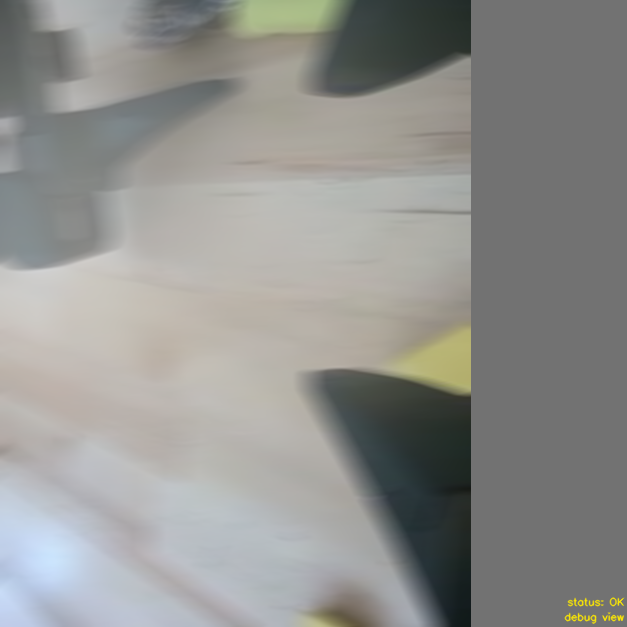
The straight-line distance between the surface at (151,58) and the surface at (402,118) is 13.1 centimeters.
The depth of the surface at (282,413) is 19.1 centimeters.
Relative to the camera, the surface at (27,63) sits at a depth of 20.0 centimeters.
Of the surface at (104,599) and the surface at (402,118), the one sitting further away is the surface at (104,599).
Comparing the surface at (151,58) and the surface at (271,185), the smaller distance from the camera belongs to the surface at (271,185).
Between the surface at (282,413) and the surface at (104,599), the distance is 17.0 centimeters.
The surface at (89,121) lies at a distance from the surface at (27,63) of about 4.1 centimeters.
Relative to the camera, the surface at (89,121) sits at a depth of 19.2 centimeters.
